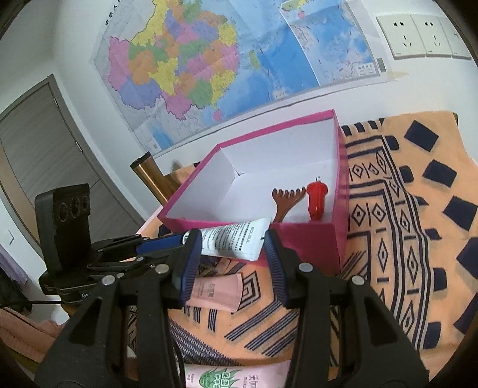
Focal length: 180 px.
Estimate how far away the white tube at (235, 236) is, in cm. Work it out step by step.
True span ≈ 2.6 cm
Endpoints: (235, 223), (237, 258)
Span in the image = √((237 − 235)² + (258 − 223)²) = 35 px
Depth = focal length × true span ÷ span in the image = 180 × 2.6 ÷ 35 = 13.4 cm
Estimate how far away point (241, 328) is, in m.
0.18
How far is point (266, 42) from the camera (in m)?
0.28
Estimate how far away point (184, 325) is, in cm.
21.6
